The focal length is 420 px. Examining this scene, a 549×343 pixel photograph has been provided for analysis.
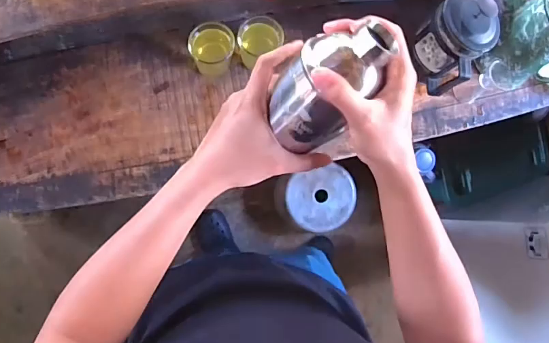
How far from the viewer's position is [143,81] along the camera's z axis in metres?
0.587

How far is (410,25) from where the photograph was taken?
63.3 cm

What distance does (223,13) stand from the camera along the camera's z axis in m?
0.618

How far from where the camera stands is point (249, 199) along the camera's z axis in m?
1.453

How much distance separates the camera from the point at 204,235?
54.04 inches

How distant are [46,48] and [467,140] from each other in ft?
3.875

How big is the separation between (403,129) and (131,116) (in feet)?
1.278

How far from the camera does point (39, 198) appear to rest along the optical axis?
550mm

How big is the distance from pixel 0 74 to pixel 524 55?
32.70 inches

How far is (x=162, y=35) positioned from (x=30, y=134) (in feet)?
0.843

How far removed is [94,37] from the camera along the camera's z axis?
0.589 metres

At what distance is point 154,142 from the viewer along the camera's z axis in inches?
22.89

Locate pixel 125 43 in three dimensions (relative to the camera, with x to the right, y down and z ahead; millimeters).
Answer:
(-229, -188, 592)

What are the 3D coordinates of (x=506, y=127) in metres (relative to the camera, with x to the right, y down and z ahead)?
(0.790, -0.118, 1.277)

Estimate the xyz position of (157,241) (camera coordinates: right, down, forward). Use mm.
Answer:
(-107, 67, 380)

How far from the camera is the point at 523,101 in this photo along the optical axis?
66.9cm
